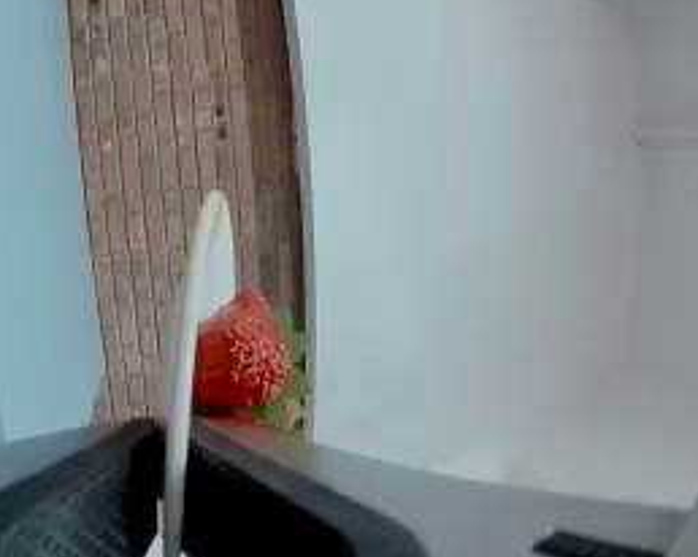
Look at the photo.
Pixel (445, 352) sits 1.51 m from the camera.
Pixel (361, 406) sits 1.42 m from the camera.
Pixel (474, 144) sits 1.37 m from the camera.
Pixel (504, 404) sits 1.72 m from the camera.
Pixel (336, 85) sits 1.12 m from the camera.
